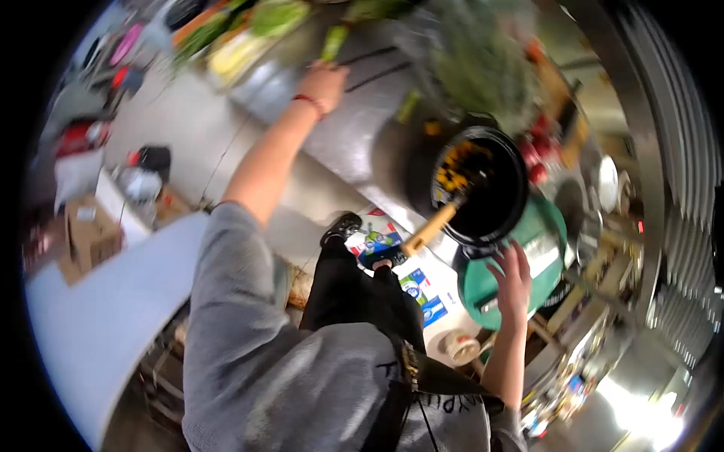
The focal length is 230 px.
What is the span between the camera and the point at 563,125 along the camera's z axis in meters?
0.492

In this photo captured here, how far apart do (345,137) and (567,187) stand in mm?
757

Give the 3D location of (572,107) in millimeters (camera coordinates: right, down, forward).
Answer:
(683, -459, 495)

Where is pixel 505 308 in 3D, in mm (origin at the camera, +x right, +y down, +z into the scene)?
(226, 124, 351)

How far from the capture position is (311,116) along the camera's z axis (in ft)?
1.069

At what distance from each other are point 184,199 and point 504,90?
1.636 m

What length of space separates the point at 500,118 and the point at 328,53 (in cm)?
38.8

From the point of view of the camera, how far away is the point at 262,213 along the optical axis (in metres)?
0.275

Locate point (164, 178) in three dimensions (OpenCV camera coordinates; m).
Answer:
(-1.462, -0.414, 1.052)

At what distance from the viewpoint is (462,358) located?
1.594 metres

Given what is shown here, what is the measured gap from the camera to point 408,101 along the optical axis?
0.431m

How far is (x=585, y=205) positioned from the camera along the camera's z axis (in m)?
0.629

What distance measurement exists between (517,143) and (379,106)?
15.33 inches

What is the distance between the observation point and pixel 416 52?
353 mm

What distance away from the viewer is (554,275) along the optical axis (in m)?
0.642

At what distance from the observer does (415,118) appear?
1.508 ft

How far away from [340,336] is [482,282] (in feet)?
1.438

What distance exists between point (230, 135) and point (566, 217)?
5.804 ft
